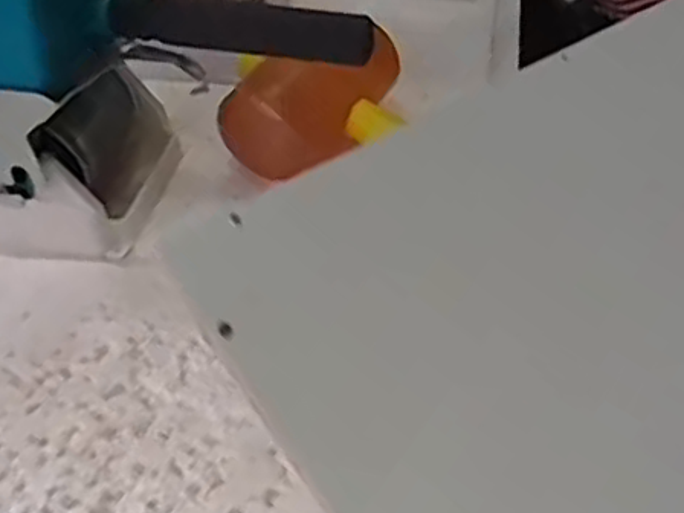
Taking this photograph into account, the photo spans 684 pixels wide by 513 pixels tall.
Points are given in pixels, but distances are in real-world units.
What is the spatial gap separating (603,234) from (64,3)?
0.941 ft

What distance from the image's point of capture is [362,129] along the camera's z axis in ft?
1.793

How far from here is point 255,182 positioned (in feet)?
1.804

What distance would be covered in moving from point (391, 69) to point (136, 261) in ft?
0.681

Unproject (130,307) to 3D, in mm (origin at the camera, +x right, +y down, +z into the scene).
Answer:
(-107, 26, 480)

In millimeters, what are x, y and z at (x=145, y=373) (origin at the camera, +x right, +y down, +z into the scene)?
(-92, 56, 445)

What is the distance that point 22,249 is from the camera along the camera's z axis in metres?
0.511

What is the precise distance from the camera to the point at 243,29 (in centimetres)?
44.6

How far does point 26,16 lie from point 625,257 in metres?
0.309

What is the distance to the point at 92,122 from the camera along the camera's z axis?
1.666 feet

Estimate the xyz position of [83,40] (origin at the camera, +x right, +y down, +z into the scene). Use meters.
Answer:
(-0.124, -0.106, 0.456)

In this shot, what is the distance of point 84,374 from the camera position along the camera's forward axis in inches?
17.78

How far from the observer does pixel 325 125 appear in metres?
0.567

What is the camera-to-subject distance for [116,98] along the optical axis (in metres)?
0.535

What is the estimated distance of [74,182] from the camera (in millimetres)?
488
